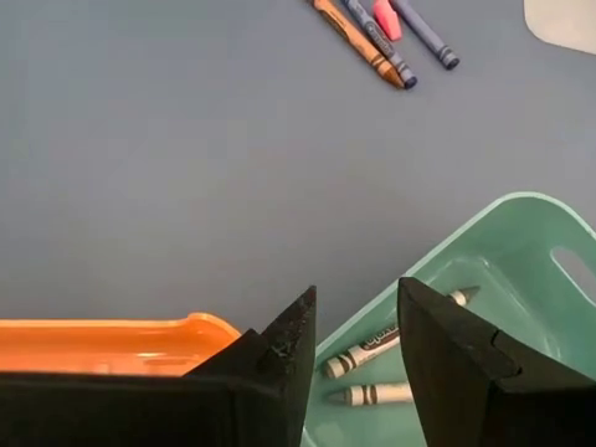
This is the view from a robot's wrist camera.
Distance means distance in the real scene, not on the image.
Euclidean distance the spot at column 6, row 56 to the spot at column 231, row 112	12 cm.
depth at the spot at column 260, row 350	7 cm.
depth margin the spot at column 62, row 55 over the spot at column 304, row 319	15 cm.
the spot at column 579, row 199 camera distance	24 cm.
